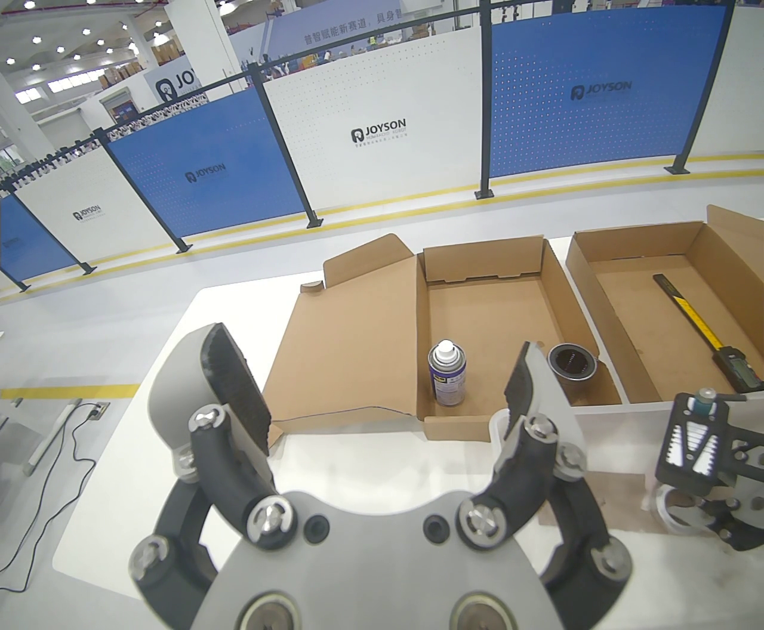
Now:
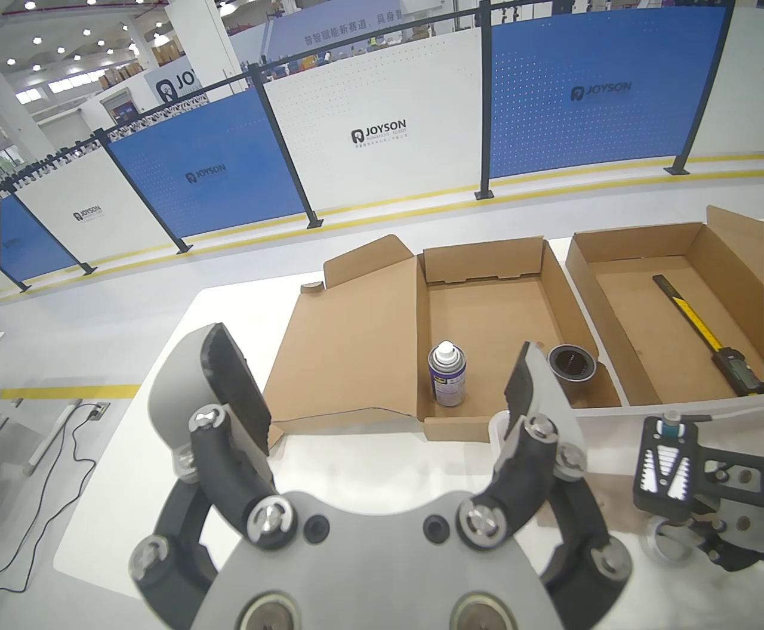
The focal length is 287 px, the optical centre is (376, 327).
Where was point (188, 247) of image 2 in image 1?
[188, 246]
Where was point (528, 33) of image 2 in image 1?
[528, 32]
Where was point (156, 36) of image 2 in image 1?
[156, 35]
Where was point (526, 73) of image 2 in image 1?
[526, 72]
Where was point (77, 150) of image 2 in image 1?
[77, 150]
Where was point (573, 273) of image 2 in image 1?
[573, 272]
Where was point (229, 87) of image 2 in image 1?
[229, 87]
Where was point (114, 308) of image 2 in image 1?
[114, 307]
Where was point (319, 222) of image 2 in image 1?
[318, 221]
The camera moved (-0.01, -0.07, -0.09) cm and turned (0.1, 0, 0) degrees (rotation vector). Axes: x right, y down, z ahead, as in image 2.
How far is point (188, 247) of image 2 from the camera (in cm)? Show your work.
Match in image 1: (188, 246)
Lens distortion: small
Without the rotation = (188, 246) rotated by (-0.1, 0, 0) degrees = (188, 247)
Shift in x = 188 - 188 = 0 px, too small to triangulate
Estimated depth ~ 286.6 cm
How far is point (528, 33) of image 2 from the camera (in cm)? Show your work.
Match in image 1: (528, 32)
Lens distortion: too large to triangulate
Estimated depth ~ 154.7 cm
